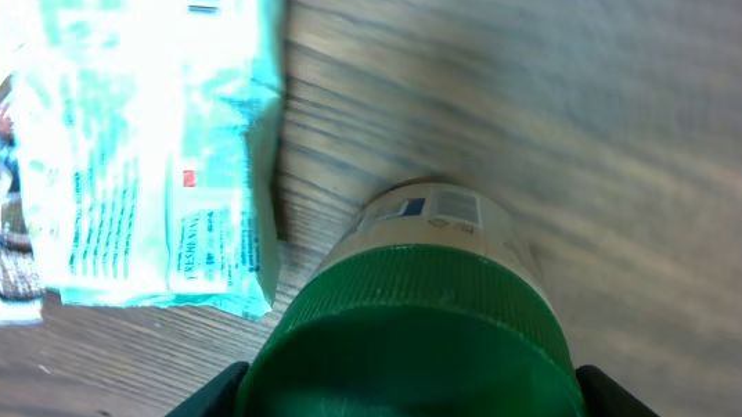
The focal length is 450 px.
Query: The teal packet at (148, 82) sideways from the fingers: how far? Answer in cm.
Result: Left 7.9 centimetres.
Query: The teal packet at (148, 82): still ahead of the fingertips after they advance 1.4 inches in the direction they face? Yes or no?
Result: Yes.
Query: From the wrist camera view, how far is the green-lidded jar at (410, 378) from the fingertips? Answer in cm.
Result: 2.4 centimetres.
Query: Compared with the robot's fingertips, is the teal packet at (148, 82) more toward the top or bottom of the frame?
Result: Top.
